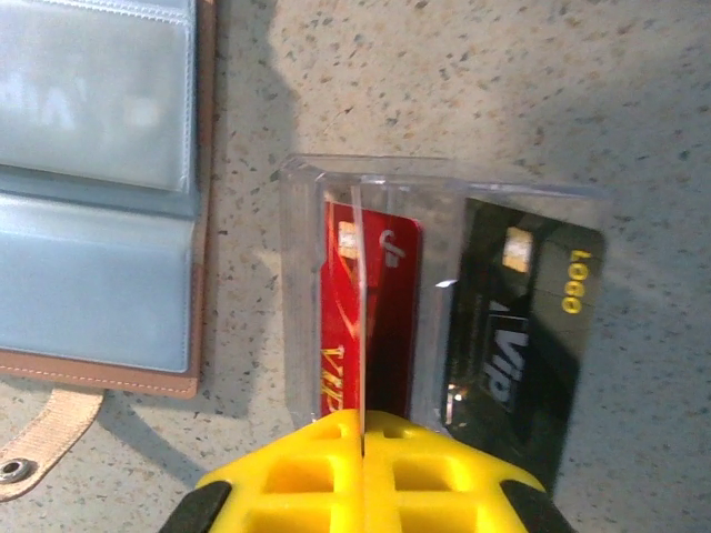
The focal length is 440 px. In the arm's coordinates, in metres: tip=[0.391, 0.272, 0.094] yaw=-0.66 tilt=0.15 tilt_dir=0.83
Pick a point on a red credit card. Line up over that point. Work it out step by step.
Red credit card: at (391, 238)
Where the gripper would land: (359, 297)
Gap right in the picture ≈ 0.007 m
Gap up in the picture ≈ 0.037 m
Picture right, in the arm's axes = (cos(yaw), sin(yaw)) = (cos(-0.66), sin(-0.66)) = (0.790, -0.613)
Picture up, in the arm's axes = (-sin(yaw), cos(yaw)) = (0.613, 0.790)
Move = gap right * picture right + gap up * picture up = 0.007 * (0.790, -0.613) + 0.037 * (0.613, 0.790) = (0.028, 0.025) m
Target = tip + move = (0.391, 0.272) + (0.028, 0.025) = (0.419, 0.297) m
Distance to move = sqrt(0.028^2 + 0.025^2) = 0.038 m
Already lined up (within 0.02 m)? 0.038 >= 0.02, so no
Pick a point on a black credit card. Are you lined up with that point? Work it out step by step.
Black credit card: at (527, 288)
Where the gripper would land: (359, 297)
Gap right in the picture ≈ 0.045 m
Gap up in the picture ≈ 0.021 m
Picture right, in the arm's axes = (cos(yaw), sin(yaw)) = (cos(-0.66), sin(-0.66)) = (0.790, -0.613)
Picture up, in the arm's axes = (-sin(yaw), cos(yaw)) = (0.613, 0.790)
Move = gap right * picture right + gap up * picture up = 0.045 * (0.790, -0.613) + 0.021 * (0.613, 0.790) = (0.048, -0.011) m
Target = tip + move = (0.391, 0.272) + (0.048, -0.011) = (0.439, 0.261) m
Distance to move = sqrt(0.048^2 + (-0.011)^2) = 0.049 m
Lined up (within 0.02 m)? 0.049 >= 0.02, so no
